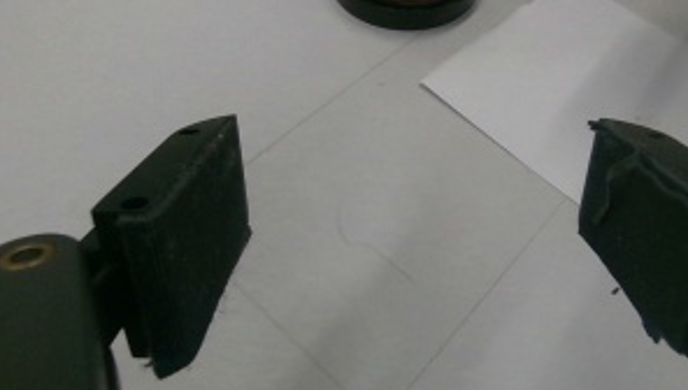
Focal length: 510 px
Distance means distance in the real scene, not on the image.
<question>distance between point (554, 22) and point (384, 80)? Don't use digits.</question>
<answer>eighty-six millimetres</answer>
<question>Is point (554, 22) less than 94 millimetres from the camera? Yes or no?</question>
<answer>no</answer>
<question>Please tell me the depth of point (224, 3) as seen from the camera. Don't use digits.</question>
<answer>two hundred thirty-two millimetres</answer>
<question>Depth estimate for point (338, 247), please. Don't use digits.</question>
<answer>one hundred sixty-five millimetres</answer>
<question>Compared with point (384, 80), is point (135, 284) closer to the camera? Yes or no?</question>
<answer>yes</answer>
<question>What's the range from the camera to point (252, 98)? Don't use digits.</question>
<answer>two hundred one millimetres</answer>
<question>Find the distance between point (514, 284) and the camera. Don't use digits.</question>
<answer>one hundred fifty-six millimetres</answer>
